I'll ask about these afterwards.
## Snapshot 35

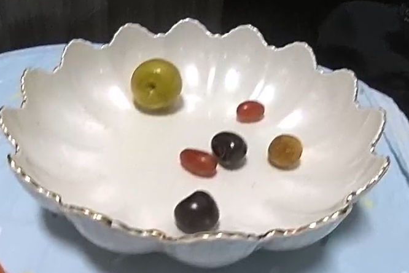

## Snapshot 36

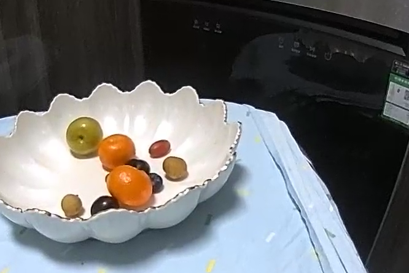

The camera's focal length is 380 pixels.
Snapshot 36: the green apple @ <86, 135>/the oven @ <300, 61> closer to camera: green apple
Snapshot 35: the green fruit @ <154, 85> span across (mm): 47
